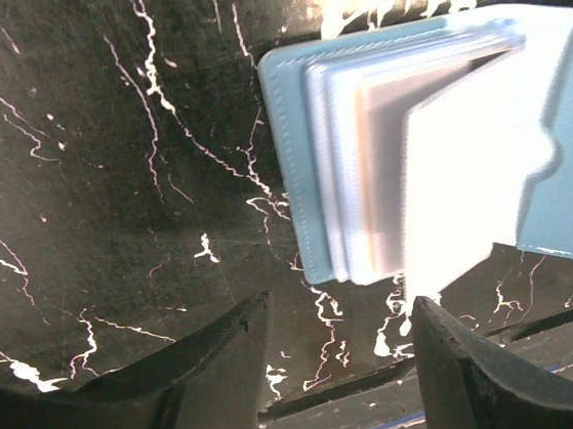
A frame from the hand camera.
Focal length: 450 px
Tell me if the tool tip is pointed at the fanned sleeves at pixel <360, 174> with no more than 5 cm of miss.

yes

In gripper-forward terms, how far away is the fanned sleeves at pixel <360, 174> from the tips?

3.4 cm

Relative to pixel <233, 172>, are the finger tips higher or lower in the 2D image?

lower

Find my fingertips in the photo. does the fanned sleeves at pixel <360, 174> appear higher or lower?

higher

